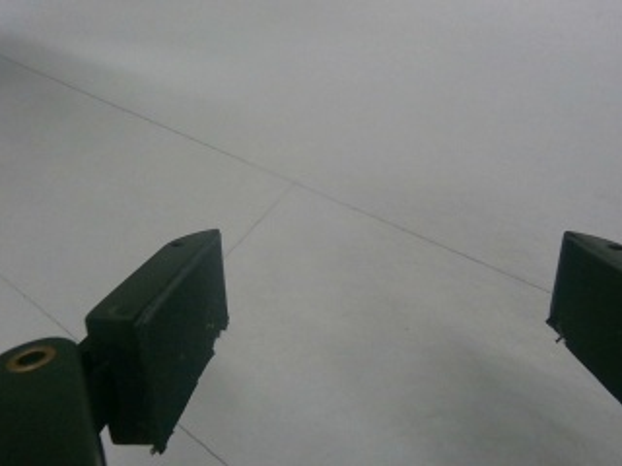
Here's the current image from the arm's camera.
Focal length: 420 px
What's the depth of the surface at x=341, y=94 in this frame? roughly 20.9 centimetres
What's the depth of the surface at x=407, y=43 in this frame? roughly 23.1 centimetres
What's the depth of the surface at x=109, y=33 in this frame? roughly 28.5 centimetres
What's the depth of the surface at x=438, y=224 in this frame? roughly 15.2 centimetres
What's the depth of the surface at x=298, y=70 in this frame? roughly 22.8 centimetres
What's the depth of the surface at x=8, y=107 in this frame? roughly 24.4 centimetres
